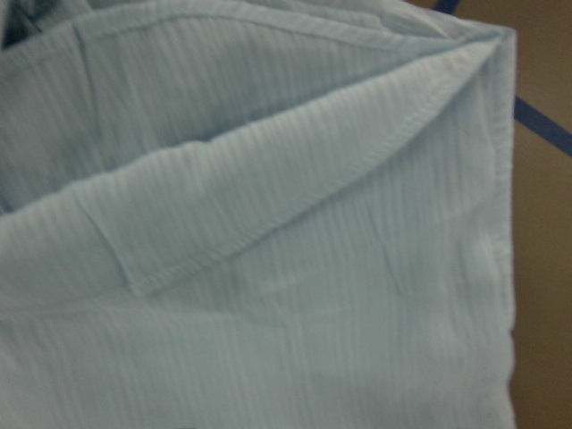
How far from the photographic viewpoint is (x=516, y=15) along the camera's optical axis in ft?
0.672

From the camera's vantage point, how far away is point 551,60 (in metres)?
0.212

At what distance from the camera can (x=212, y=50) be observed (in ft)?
0.642

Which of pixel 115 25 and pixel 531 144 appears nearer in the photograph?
pixel 115 25

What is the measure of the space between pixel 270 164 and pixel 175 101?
55 mm

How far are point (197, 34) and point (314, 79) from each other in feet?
0.194

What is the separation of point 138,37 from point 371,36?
0.110m

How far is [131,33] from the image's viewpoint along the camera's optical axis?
0.191 metres

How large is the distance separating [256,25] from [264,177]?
7.1 centimetres

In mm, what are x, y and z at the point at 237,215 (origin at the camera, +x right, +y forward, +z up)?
(-25, 204, -1)

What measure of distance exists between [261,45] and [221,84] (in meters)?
0.027

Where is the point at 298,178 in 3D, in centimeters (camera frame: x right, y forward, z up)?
(0.6, 20.4, 1.7)

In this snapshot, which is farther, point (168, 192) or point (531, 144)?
point (531, 144)

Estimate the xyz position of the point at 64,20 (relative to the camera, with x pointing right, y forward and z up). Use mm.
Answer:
(-101, 187, 88)

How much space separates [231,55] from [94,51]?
0.064 metres

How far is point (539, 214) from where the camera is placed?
0.230 metres

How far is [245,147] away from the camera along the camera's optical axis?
19.8cm

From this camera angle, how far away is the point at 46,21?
0.187m

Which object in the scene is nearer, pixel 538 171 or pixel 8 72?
pixel 8 72

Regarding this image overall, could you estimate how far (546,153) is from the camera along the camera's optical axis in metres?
0.223

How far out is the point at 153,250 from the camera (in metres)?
0.205
